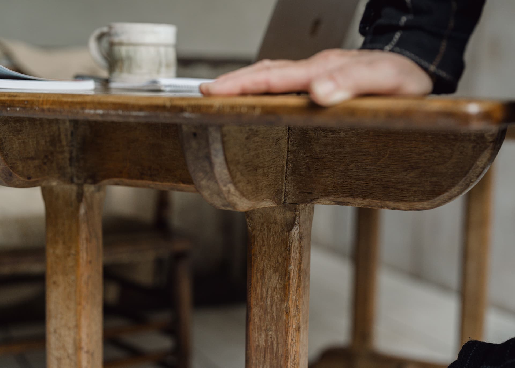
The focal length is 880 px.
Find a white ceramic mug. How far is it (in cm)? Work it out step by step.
Position in the image: (135, 51)
Edges: (89, 46), (175, 54)
Span in the image = sqrt((175 - 89)^2 + (54 - 46)^2) = 86 px
True span ≈ 11.5 cm
Distance from the camera = focal length * true span / span in the image = 880 * 11.5 / 86 = 117.7 cm
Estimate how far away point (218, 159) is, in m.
0.83
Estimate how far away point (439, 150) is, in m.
0.83
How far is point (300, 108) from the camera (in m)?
0.74
